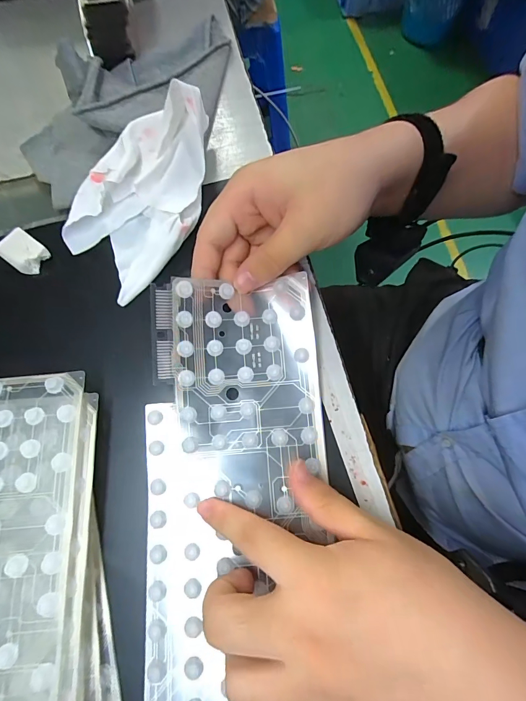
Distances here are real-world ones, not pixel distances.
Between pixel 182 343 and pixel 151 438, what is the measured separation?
63 millimetres

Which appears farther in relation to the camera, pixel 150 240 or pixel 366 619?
pixel 150 240

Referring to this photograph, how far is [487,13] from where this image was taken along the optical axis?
1680 millimetres

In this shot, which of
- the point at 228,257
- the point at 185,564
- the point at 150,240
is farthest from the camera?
the point at 150,240

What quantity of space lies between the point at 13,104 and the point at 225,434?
0.353 m

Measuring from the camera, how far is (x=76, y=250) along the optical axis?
0.276m

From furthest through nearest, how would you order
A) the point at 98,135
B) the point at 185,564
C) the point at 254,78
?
the point at 254,78 → the point at 98,135 → the point at 185,564

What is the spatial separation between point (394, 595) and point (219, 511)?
9.6cm

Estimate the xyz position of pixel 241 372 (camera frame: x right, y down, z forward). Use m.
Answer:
(-0.014, 0.015, 0.234)

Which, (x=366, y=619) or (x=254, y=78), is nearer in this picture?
(x=366, y=619)

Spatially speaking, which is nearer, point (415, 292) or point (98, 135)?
point (98, 135)

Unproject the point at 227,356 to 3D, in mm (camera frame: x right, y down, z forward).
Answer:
(-23, 4, 236)

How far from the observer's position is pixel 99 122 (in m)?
0.293

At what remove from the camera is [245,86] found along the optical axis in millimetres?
334

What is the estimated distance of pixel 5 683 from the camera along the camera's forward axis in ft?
0.571

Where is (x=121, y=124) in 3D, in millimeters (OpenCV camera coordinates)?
(-114, -181, 295)

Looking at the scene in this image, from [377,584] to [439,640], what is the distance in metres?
0.030

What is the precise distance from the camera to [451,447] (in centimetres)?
31.4

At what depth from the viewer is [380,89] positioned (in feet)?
5.882

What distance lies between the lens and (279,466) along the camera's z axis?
22.1 cm

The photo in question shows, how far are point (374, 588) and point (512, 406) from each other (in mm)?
167

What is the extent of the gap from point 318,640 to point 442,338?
11.83 inches

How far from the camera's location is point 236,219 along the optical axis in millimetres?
220
